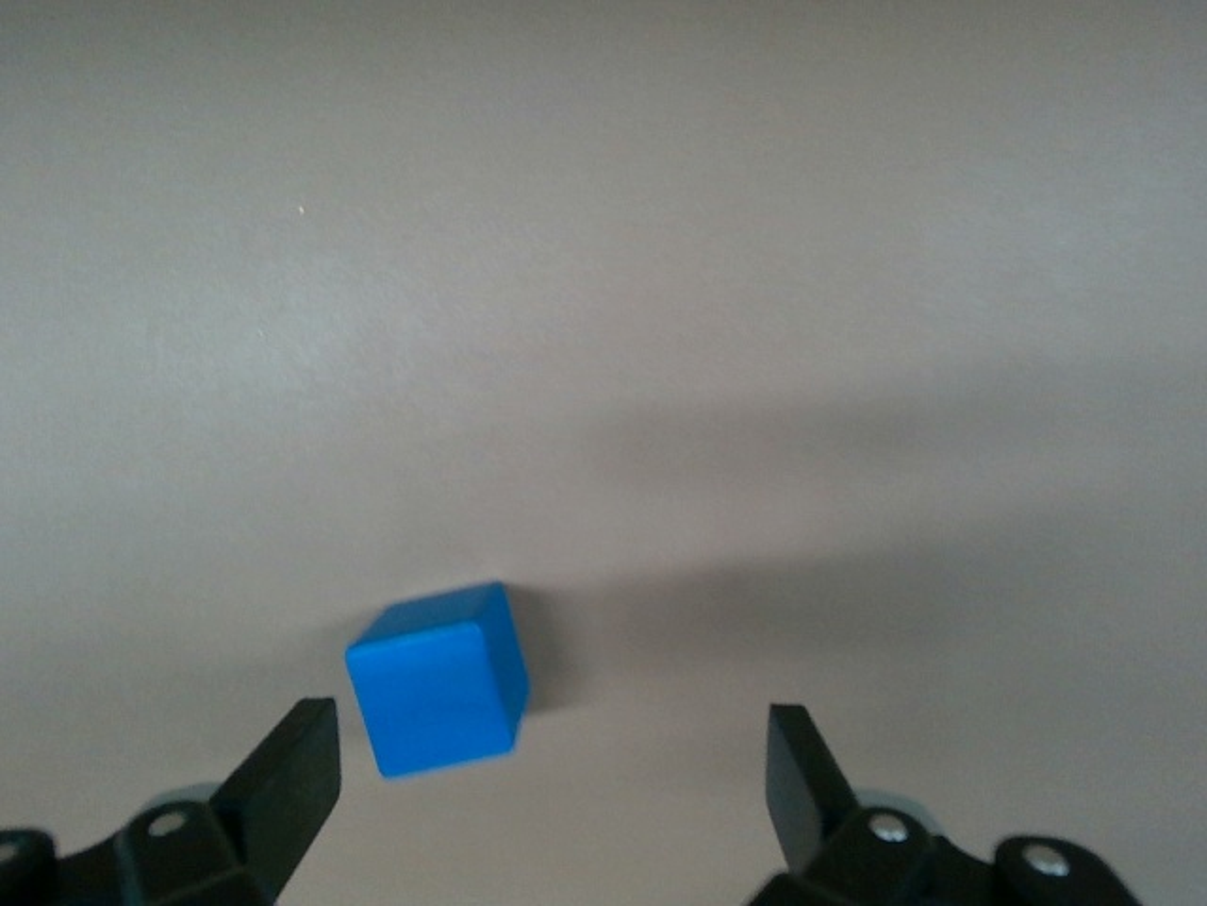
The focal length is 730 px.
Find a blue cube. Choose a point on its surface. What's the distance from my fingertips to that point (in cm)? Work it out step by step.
Where the fingertips would meet: at (560, 721), depth ≈ 16.4 cm
Blue cube: at (438, 674), depth ≈ 24.9 cm
Ahead = object depth - fingertip depth = 24.9 - 16.4 = 8.5 cm
Right of the fingertips ≈ -4.7 cm
Down from the fingertips ≈ 1.5 cm
Distance = √(ahead² + right² + down²) = √(8.5² + (-4.7)² + 1.5²) = 9.8 cm
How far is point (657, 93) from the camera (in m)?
0.271
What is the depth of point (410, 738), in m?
0.251
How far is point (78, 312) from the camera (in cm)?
28.2
